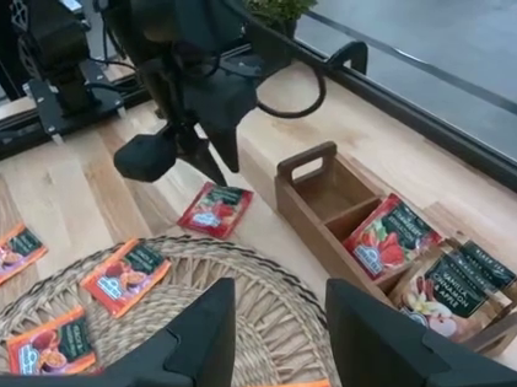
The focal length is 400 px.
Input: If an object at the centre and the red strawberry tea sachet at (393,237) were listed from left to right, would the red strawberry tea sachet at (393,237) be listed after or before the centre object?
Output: after
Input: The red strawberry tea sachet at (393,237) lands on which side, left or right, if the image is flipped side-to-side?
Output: left
